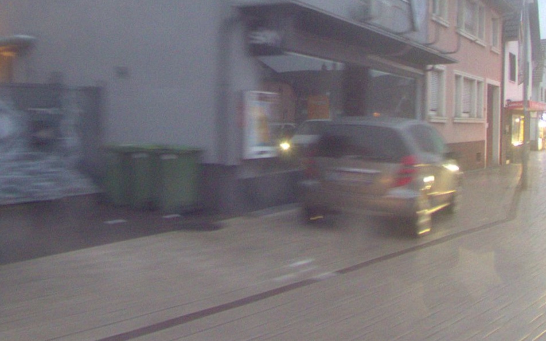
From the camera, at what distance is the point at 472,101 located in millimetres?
22912

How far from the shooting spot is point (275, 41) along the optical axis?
874cm

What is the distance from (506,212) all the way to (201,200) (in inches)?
212

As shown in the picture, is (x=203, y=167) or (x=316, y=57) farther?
(x=316, y=57)

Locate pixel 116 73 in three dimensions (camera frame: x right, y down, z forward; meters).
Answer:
(-2.90, -1.73, 10.25)

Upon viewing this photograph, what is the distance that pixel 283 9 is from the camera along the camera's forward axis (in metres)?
8.90

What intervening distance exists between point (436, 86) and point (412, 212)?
11.1m

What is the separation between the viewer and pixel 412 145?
7.79 metres

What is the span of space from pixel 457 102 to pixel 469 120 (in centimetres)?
119

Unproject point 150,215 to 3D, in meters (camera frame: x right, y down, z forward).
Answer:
(-1.89, 0.67, 8.66)

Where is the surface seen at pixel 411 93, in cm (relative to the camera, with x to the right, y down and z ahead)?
(390, -213, 1679)

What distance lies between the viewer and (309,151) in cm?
834

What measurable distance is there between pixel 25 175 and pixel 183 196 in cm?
288

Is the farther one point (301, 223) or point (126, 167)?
point (126, 167)

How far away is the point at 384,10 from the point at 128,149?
20.2 ft

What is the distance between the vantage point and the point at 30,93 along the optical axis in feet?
30.5

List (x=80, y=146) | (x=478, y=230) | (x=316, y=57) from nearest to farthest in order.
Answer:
(x=478, y=230) < (x=80, y=146) < (x=316, y=57)

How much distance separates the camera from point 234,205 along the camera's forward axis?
9143mm

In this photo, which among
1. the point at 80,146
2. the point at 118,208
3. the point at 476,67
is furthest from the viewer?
the point at 476,67

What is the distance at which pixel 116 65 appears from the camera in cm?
1025

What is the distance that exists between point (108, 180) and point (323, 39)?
4.96m

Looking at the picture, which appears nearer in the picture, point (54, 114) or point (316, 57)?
point (54, 114)

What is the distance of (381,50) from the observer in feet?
42.8
